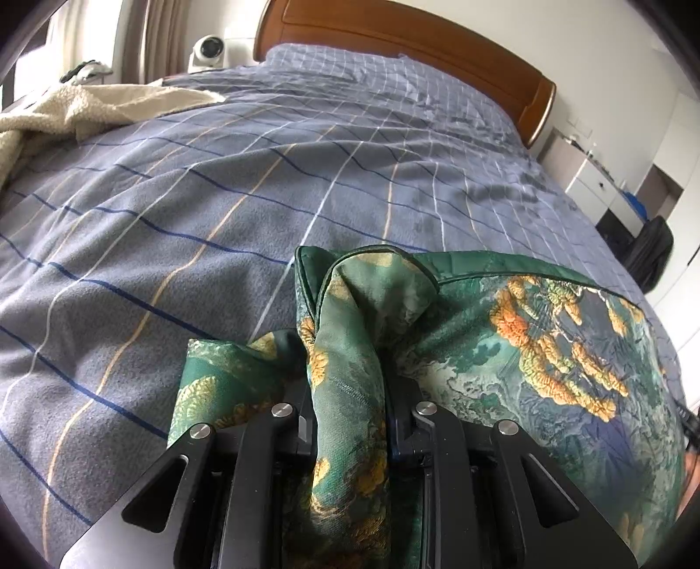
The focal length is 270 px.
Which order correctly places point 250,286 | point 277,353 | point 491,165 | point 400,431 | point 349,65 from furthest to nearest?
point 349,65
point 491,165
point 250,286
point 277,353
point 400,431

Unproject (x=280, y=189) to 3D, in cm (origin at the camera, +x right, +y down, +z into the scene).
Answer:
(-4.8, -6.9, 17.6)

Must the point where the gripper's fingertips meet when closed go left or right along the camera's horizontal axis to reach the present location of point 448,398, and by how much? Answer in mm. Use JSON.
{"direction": "right", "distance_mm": 42}

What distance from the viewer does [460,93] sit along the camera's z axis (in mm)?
920

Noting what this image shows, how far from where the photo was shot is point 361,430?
0.217 ft

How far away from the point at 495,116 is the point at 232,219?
4.385 ft

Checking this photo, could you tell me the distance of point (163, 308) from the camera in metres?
0.097

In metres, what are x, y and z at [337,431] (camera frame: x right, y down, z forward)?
(-0.003, 0.038, 0.065)

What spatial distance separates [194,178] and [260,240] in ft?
0.241

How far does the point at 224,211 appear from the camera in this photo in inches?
5.76

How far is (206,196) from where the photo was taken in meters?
0.147

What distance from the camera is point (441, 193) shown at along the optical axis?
0.865ft

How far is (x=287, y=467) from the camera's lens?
65 millimetres

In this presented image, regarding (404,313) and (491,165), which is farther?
(491,165)

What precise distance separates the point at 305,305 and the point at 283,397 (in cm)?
3.8

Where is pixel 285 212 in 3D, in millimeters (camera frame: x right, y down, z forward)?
(-40, -48, 163)

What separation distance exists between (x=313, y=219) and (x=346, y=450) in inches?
5.35

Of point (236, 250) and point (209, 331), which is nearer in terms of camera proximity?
point (209, 331)

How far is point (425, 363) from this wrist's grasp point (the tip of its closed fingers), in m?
0.038

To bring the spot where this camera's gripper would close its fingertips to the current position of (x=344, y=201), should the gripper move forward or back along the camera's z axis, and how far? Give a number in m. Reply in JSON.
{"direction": "forward", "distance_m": 0.059}

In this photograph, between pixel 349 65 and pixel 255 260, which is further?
pixel 349 65

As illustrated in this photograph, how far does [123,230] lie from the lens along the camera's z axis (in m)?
0.108

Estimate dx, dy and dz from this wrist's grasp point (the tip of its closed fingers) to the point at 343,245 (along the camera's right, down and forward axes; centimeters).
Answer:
(-0.3, -6.0, 2.5)

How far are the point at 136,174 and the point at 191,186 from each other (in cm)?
5.4

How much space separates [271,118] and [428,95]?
38.36 inches

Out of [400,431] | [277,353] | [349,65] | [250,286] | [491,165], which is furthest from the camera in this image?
[349,65]

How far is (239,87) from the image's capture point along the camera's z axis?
0.410m
